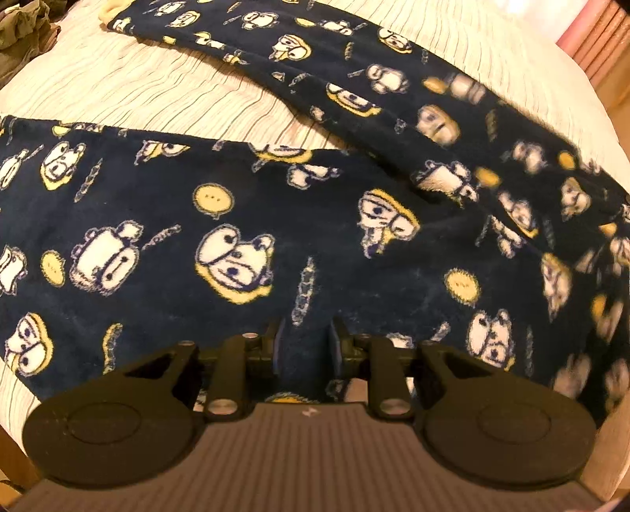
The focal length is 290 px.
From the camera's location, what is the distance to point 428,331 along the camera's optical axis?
0.516 ft

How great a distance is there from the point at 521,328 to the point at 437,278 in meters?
0.080

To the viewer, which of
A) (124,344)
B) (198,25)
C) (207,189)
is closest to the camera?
(124,344)

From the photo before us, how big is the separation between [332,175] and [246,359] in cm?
14.9

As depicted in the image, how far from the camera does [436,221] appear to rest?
193 millimetres

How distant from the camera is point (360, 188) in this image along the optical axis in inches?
7.87

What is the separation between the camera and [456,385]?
6.5cm

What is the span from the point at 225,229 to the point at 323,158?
0.294 ft

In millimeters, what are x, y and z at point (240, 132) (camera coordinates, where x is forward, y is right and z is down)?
(225, -59, -106)

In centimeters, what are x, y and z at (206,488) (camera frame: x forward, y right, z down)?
(3.7, -1.8, 4.0)

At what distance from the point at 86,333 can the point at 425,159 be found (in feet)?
0.865

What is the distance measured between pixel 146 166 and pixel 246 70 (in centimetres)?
15.5

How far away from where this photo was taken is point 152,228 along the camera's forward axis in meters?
0.164

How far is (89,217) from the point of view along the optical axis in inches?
6.27

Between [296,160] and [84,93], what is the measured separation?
11.37 inches

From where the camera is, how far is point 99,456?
0.119ft

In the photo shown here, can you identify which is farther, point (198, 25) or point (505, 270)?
point (198, 25)

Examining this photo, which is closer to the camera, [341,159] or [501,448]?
[501,448]

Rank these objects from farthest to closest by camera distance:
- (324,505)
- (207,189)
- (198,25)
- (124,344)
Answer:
1. (198,25)
2. (207,189)
3. (124,344)
4. (324,505)

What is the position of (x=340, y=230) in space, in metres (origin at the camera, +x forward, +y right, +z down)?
(0.182, 0.018, -0.018)

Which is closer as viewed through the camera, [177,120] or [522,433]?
[522,433]

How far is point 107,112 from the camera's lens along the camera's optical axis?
0.721 ft

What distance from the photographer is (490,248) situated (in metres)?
0.188
